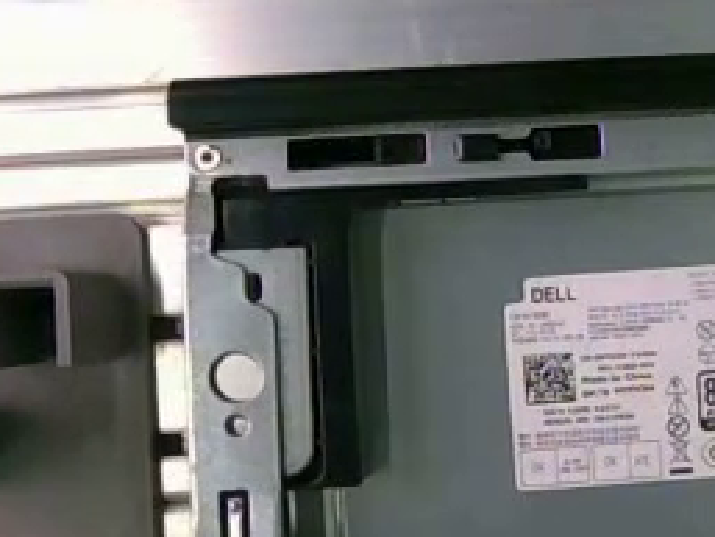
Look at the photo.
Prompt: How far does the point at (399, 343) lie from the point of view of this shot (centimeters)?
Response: about 22.1 cm

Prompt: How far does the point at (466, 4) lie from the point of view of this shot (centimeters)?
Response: about 38.0 cm

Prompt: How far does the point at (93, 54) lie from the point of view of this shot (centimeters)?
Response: about 39.7 cm

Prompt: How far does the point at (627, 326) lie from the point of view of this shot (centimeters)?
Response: about 21.6 cm

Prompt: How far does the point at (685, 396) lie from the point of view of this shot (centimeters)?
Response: about 21.4 cm

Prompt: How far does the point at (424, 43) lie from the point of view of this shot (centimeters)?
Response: about 38.1 cm

